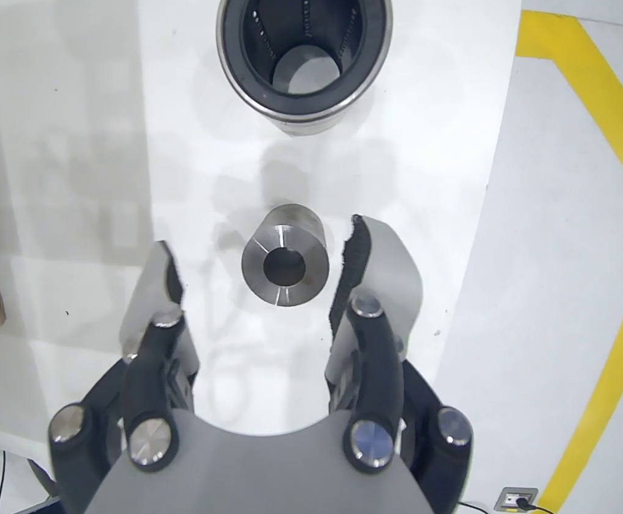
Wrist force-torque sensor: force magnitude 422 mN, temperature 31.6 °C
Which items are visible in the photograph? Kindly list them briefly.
Gripper, two hollow metal cylinders, white surface, yellow floor markings, outlet with plug

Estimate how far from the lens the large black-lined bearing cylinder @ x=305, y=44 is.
136mm

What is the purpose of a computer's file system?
A file system organises how data is stored, named and retrieved on a storage device.

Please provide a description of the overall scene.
A two-fingered gripper is positioned over a white surface, with a small metal cylinder near the space between its open fingers. A larger hollow cylinder with a black lining stands farther away. To the right, the pale floor bears yellow markings, and an outlet with a black plug is visible near the bottom.

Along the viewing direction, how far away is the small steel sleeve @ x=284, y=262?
126mm

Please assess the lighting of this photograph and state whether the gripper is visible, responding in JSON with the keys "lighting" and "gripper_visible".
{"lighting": "bright", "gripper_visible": true}

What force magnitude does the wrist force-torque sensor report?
The wrist force-torque sensor reports a force magnitude of 422 mN.

